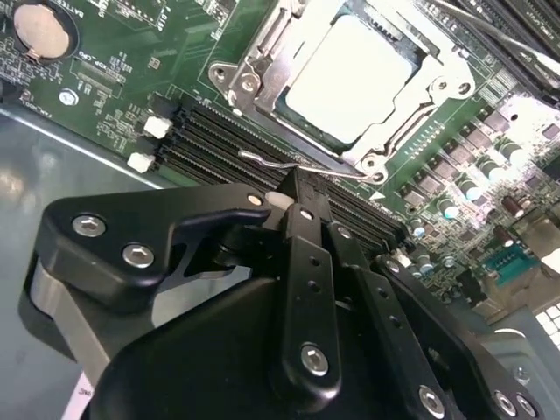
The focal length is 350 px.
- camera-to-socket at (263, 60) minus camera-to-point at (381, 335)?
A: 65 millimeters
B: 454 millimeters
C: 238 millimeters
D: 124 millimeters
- A
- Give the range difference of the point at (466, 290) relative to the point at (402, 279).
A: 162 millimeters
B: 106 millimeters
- B
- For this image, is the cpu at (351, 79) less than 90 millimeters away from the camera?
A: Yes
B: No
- B
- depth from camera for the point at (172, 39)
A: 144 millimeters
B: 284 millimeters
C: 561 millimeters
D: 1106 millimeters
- A
